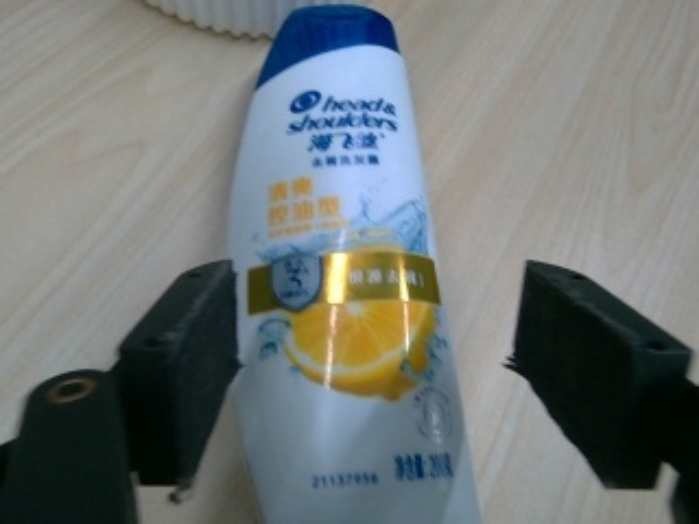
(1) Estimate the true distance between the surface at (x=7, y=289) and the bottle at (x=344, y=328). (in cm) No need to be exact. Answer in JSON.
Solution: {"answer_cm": 11}
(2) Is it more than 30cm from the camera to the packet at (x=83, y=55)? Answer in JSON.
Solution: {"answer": null}
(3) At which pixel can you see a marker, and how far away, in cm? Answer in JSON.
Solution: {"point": null, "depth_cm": null}
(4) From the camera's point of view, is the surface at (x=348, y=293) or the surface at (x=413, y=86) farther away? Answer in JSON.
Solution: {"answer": "surface at (x=413, y=86)"}
